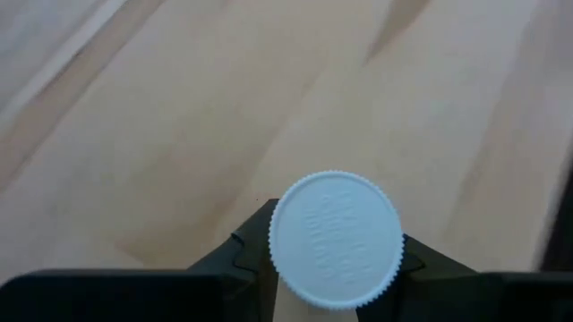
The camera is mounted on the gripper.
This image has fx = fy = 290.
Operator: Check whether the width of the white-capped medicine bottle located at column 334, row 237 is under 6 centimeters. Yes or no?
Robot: yes
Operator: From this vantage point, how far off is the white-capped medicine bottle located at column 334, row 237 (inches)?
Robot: approximately 2.4 inches
